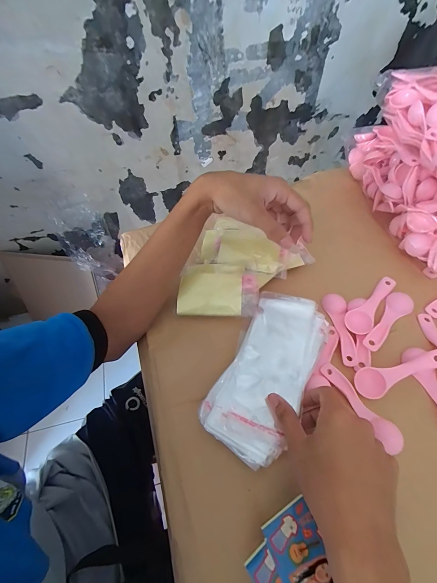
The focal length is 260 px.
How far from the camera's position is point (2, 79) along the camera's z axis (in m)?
0.619

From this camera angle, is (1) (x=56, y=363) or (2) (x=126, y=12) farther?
(2) (x=126, y=12)

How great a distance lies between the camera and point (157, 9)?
0.598 m

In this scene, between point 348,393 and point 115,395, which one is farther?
point 115,395

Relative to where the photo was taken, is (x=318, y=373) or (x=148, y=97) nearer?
(x=318, y=373)

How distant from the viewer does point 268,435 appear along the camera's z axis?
0.886 feet

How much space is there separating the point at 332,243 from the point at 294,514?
384mm

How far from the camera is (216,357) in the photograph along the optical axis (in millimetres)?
346

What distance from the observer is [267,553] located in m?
0.222

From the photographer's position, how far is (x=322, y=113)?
0.898 metres

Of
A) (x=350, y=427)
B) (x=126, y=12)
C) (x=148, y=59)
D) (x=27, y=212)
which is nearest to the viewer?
(x=350, y=427)

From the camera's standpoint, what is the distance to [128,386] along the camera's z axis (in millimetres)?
635

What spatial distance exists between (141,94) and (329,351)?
831 mm

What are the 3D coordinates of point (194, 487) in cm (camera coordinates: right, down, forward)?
(-2.6, 20.7, 27.4)

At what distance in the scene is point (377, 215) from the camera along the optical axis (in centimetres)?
47.6

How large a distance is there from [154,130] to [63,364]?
0.796 m

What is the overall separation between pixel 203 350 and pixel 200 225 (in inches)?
6.52

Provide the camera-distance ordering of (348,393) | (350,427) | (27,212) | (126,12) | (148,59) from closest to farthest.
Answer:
(350,427)
(348,393)
(126,12)
(148,59)
(27,212)

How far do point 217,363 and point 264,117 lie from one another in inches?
34.05

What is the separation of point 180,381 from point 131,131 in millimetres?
799

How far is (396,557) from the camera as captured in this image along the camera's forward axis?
176mm

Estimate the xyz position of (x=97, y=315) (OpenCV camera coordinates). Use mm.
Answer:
(-159, 31, 341)

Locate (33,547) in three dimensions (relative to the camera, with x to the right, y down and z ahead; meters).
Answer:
(-0.181, 0.251, 0.255)
